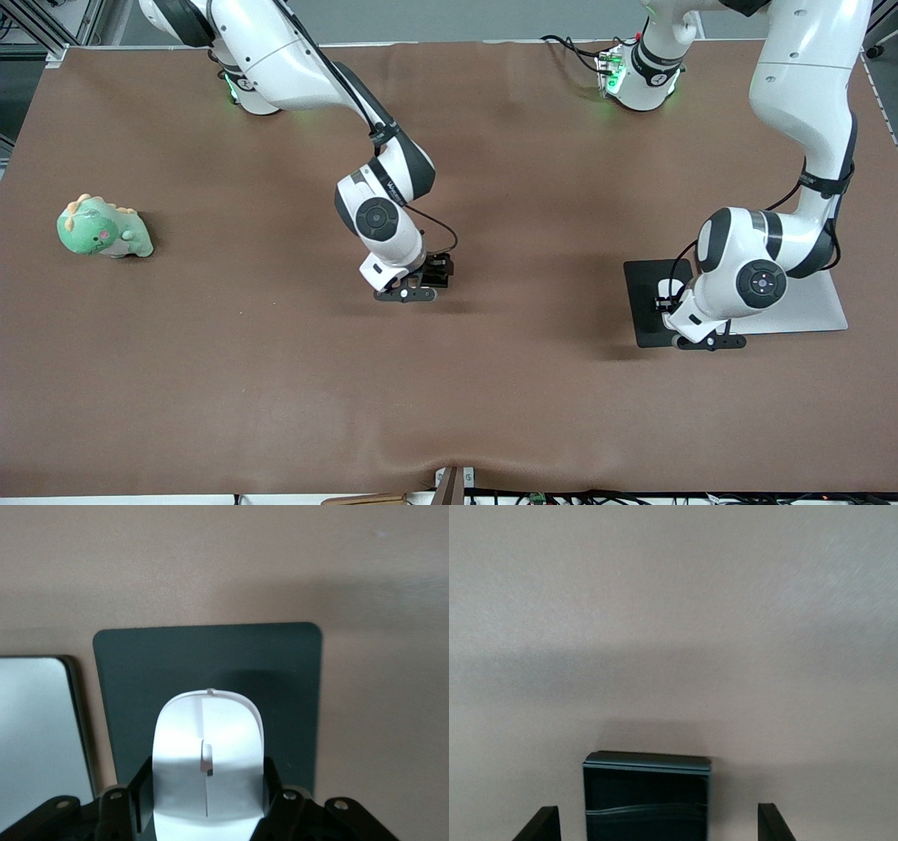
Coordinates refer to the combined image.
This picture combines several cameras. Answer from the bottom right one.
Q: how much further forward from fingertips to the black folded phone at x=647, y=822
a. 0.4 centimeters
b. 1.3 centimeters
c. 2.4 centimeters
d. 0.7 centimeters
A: c
